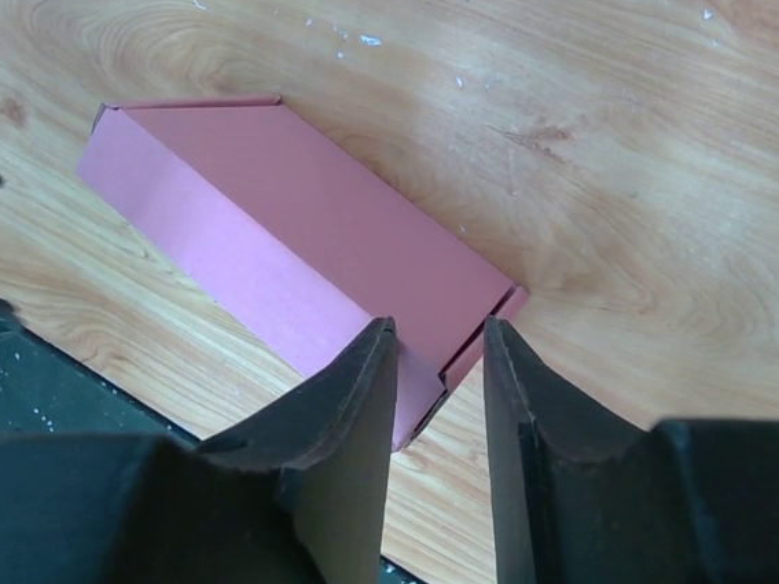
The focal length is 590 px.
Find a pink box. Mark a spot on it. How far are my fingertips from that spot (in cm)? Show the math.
Where the fingertips would meet: at (415, 336), depth ≈ 14.9 cm
Pink box: at (318, 254), depth ≈ 15.9 cm
Forward = object depth - fingertip depth = 15.9 - 14.9 = 1.0 cm
Right of the fingertips ≈ -2.7 cm
Down from the fingertips ≈ -2.1 cm
Distance = √(forward² + right² + down²) = √(1.0² + (-2.7)² + (-2.1)²) = 3.6 cm
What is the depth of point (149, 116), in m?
0.168
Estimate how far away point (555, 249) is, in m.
0.214
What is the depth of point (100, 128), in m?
0.165
